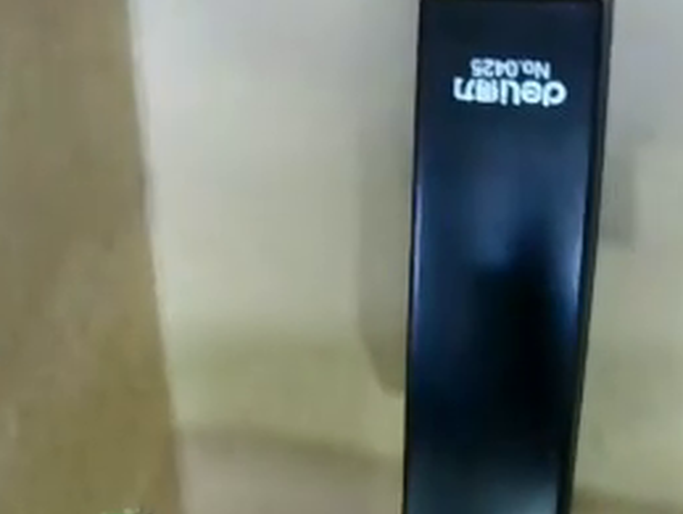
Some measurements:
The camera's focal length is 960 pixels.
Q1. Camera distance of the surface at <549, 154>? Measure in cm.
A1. 14.0 cm

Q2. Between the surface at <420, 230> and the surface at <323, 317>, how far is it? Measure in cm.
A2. 5.9 cm

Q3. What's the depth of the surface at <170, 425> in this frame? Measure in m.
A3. 0.219 m

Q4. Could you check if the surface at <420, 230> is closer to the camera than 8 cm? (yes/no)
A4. No

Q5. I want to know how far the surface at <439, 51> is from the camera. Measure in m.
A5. 0.140 m

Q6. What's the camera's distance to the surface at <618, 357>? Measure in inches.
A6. 7.5 in

